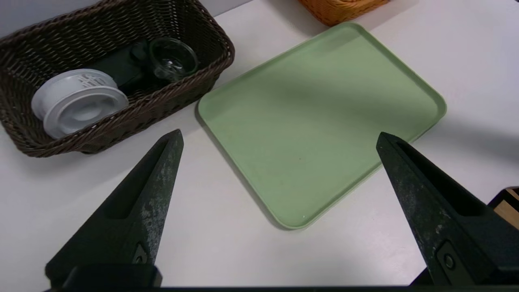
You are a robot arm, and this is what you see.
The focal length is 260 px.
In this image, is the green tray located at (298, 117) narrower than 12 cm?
no
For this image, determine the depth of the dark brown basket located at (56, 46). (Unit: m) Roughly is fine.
Roughly 0.39 m.
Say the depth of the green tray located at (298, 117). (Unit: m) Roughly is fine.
It's about 0.45 m away.
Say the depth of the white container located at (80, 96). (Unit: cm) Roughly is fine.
Its depth is about 33 cm.
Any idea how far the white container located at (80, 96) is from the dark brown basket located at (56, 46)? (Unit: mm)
About 130 mm, straight-line.
